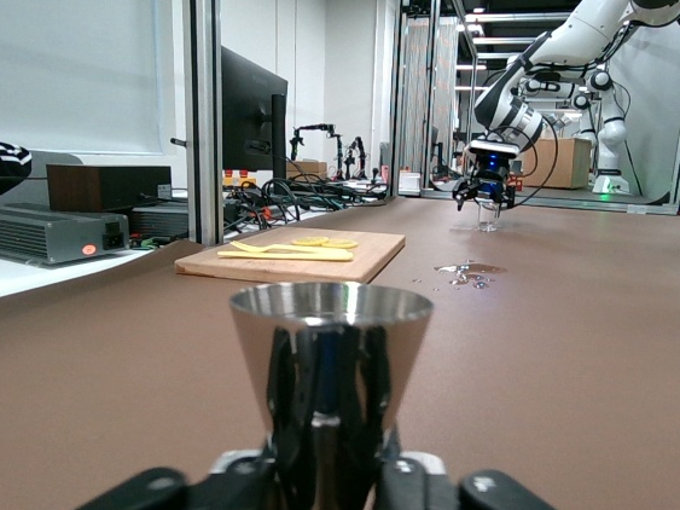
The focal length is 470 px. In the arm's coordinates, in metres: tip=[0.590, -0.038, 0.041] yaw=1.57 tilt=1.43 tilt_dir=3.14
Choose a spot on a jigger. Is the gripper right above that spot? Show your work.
Jigger: at (331, 348)
Going straight down, the gripper lands at: (337, 431)
Gap right in the image ≈ 0.002 m
Gap up in the image ≈ -0.057 m (as if seen from straight overhead; perspective puts the point's pixel above the landing spot)
Image right, in the arm's axes = (cos(yaw), sin(yaw)) = (cos(1.57), sin(1.57)) = (0.001, 1.000)
Image up, in the arm's axes = (-sin(yaw), cos(yaw)) = (-1.000, 0.001)
Move = gap right × image right + gap up × image up = 0.002 × (0.001, 1.000) + (-0.057) × (-1.000, 0.001) = (0.057, 0.002) m
New position = tip + move = (0.590, -0.038) + (0.057, 0.002) = (0.647, -0.036) m
Length of the move = √(0.057² + 0.002²) = 0.057 m
Lined up (within 0.02 m)? 0.057 ≥ 0.02, so no
